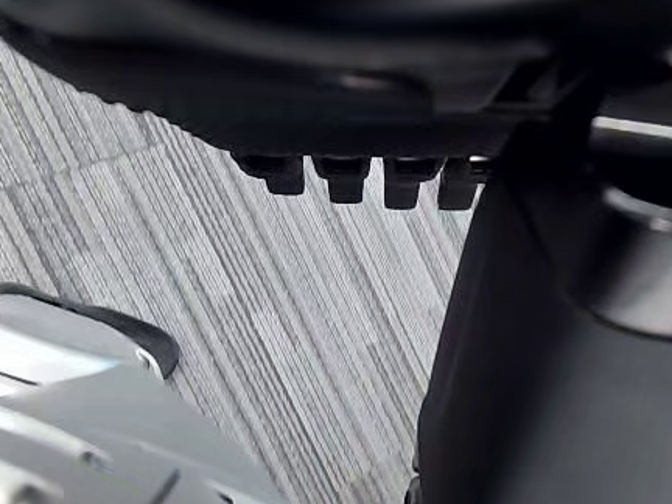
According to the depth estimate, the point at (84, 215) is 549mm from the camera.
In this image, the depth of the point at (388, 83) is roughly 50mm.
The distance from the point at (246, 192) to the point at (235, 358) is 206mm.
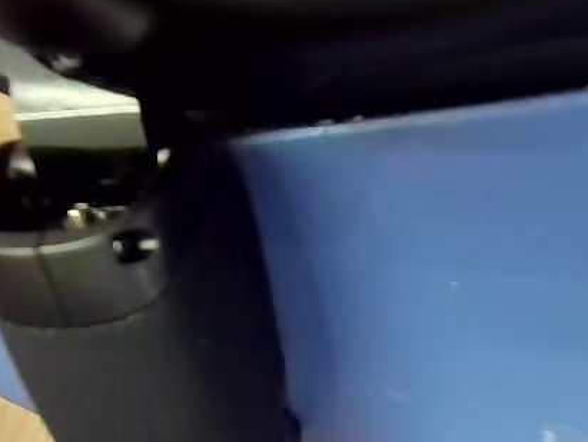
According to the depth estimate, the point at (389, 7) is 46mm from the camera.
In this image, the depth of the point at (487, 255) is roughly 64mm.
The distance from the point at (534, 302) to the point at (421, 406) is 33mm.
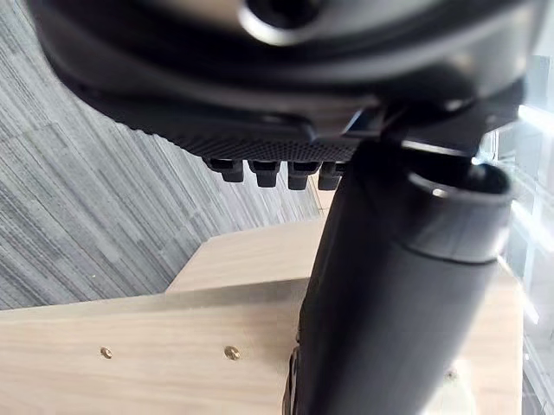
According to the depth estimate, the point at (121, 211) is 869mm from the camera.
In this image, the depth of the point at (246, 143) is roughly 62mm.
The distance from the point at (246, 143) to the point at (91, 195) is 939mm.
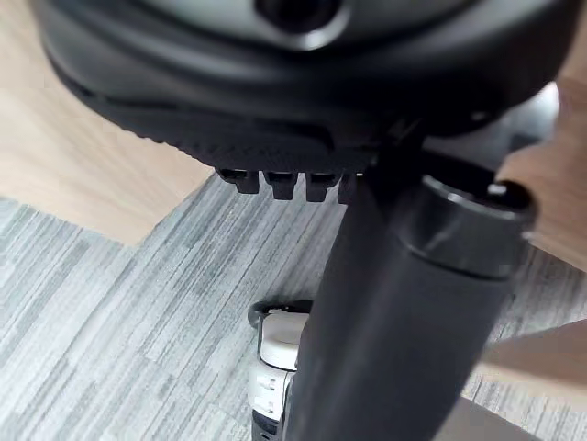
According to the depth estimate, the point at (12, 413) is 540mm from the camera.
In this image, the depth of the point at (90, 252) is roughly 618mm.
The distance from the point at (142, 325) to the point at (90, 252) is 214mm.
